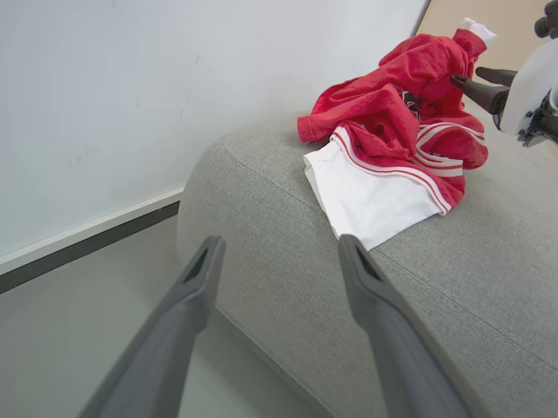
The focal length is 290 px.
[request] Which one is farther, camera-wise: the surface at column 4, row 343 or the surface at column 464, row 188?
Options: the surface at column 464, row 188 | the surface at column 4, row 343
[reply] the surface at column 4, row 343
[request] If I'm looking through this camera, how far away is the seat at column 482, row 279?
Options: 25.5 cm | 13.5 cm
[reply] 25.5 cm
[request] Tell me the distance from the viewpoint to the surface at column 443, row 52.
Options: 34.0 cm | 20.8 cm | 12.8 cm
[reply] 34.0 cm
